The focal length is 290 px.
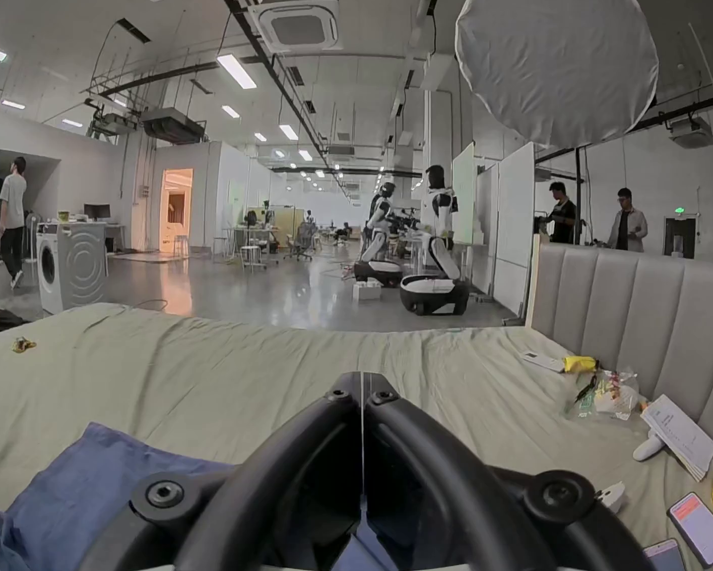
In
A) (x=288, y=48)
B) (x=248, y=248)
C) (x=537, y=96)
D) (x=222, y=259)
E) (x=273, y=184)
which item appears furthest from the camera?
(x=273, y=184)

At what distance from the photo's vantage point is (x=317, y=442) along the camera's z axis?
0.242 feet

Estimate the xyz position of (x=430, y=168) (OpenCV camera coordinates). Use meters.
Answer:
(0.781, -1.216, 2.769)

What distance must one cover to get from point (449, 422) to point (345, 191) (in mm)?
6949

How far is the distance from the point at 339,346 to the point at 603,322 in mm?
807

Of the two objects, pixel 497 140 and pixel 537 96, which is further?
pixel 497 140

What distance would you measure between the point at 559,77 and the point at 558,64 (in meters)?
0.052

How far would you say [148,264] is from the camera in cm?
503.5

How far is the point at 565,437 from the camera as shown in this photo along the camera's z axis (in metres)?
0.410

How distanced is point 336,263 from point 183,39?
5665 millimetres

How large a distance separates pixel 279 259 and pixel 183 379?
5.878 metres

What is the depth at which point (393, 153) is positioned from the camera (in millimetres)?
6914

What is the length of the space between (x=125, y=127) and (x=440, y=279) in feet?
27.002

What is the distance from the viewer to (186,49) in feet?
11.647

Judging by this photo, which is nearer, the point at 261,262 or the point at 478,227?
the point at 478,227

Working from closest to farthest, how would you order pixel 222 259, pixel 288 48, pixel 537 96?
pixel 537 96 < pixel 288 48 < pixel 222 259

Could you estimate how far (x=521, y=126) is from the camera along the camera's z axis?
957 millimetres

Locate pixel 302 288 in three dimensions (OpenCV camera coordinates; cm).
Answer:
(-77.0, 5.3, 401.6)

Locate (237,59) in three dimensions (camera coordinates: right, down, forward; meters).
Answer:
(-1.857, -3.348, 3.172)

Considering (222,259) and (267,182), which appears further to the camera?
(267,182)

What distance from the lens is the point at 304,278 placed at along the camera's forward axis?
4.710 m

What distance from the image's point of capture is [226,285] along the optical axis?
3959 mm

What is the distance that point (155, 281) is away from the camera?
12.757 feet
